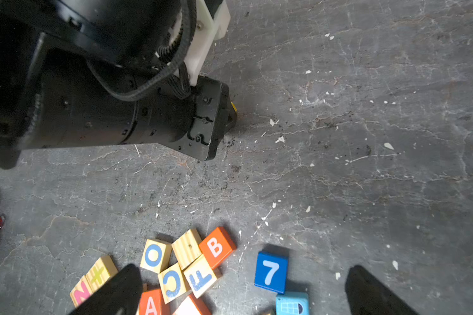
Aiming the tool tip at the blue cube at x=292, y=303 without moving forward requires 4.0 cm to the right and 11.0 cm down.
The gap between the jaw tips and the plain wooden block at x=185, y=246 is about 16.9 cm.
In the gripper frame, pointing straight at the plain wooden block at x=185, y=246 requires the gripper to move down.
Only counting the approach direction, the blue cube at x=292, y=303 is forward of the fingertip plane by 5.2 cm.
